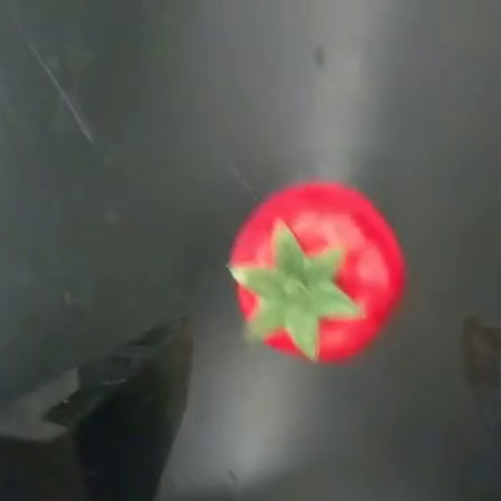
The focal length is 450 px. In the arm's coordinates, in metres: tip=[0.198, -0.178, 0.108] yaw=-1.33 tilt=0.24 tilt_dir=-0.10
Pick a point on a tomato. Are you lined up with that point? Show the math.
Tomato: at (316, 270)
Spot straight below the gripper: (307, 293)
Offset right in the picture: about 0.003 m
Offset up in the picture: about 0.009 m
Picture right, in the arm's axes = (cos(yaw), sin(yaw)) = (cos(-1.33), sin(-1.33)) = (0.238, -0.971)
Picture up, in the arm's axes = (-sin(yaw), cos(yaw)) = (0.971, 0.238)
Move = offset right * picture right + offset up * picture up = 0.003 * (0.238, -0.971) + 0.009 * (0.971, 0.238) = (0.009, -0.001) m
Goal = tip + move = (0.198, -0.178) + (0.009, -0.001) = (0.207, -0.179) m
Length of the move = sqrt(0.009^2 + (-0.001)^2) = 0.009 m
Lined up (within 0.02 m)? 0.009 < 0.02, so yes
